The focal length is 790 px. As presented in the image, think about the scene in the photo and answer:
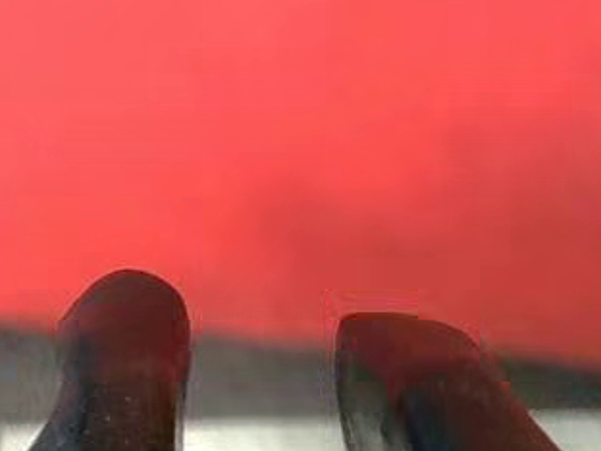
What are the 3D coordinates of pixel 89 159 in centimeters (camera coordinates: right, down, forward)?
(-6.2, -1.9, 22.4)

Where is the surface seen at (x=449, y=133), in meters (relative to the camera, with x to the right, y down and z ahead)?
(0.040, -0.025, 0.220)

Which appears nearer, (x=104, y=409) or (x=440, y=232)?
(x=104, y=409)

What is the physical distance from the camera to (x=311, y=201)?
0.23 metres

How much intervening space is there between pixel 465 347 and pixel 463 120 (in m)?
0.15

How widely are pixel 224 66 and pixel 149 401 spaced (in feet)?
0.53

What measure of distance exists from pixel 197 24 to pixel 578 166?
111 millimetres

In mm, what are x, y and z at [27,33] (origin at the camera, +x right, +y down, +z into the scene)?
(-79, -56, 222)

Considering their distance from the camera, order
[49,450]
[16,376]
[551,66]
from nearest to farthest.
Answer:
[49,450], [551,66], [16,376]

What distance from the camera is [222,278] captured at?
0.23 m

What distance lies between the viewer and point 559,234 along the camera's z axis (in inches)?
8.93

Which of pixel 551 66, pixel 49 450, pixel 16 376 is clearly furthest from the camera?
pixel 16 376

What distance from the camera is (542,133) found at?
220mm

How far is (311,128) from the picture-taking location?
220 mm

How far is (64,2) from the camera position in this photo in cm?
22.0

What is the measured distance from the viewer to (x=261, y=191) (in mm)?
224

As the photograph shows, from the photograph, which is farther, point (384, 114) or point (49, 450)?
point (384, 114)

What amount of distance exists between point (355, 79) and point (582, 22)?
59mm

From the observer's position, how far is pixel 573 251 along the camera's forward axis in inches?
8.98

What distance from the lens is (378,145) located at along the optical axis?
0.724 feet
